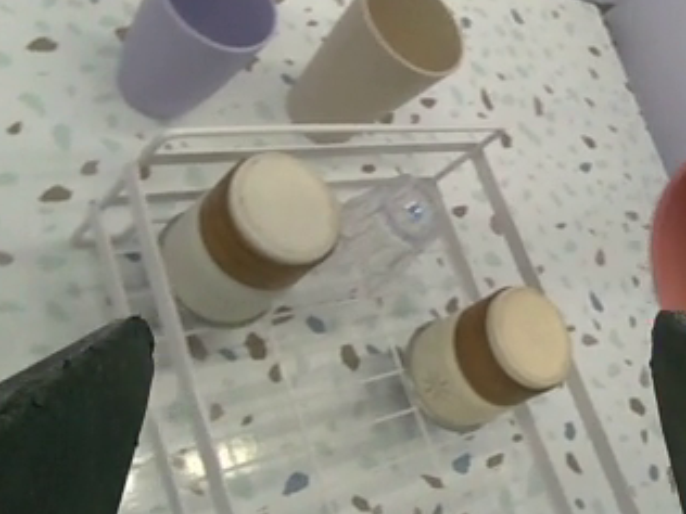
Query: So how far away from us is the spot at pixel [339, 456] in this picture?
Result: approximately 22.1 inches
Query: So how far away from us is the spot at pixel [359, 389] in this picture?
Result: approximately 23.2 inches
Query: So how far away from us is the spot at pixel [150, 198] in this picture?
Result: approximately 22.0 inches
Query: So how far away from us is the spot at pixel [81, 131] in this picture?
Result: approximately 21.8 inches
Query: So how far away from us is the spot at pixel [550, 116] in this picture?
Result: approximately 33.3 inches
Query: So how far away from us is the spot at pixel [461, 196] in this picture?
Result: approximately 28.5 inches
